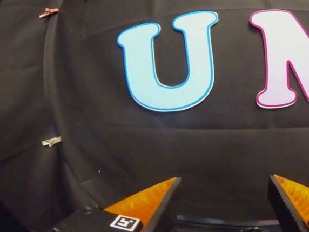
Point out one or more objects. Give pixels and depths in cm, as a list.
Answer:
- black cloth wall [221,148]: 46.1 cm

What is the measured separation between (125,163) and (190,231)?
0.464 metres

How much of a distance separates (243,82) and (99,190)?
866 millimetres

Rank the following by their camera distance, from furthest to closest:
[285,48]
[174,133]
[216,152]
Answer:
[174,133] > [216,152] > [285,48]

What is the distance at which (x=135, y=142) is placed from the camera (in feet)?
1.935

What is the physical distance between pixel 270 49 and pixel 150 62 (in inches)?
13.14

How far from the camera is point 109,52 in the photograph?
56.4cm

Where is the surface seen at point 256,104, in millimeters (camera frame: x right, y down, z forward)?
(257, -34, 393)

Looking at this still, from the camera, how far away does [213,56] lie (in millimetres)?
413

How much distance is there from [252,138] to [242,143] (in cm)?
3.1

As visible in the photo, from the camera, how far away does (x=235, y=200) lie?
490 mm

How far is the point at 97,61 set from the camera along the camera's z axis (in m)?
0.597

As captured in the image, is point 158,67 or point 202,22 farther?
point 158,67

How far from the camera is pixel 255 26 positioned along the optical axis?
34.2 centimetres

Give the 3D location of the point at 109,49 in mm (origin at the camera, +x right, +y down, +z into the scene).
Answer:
(-175, -249, 562)

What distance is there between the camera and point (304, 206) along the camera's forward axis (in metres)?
0.063

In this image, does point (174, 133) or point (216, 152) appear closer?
point (216, 152)

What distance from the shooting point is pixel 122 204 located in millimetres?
107
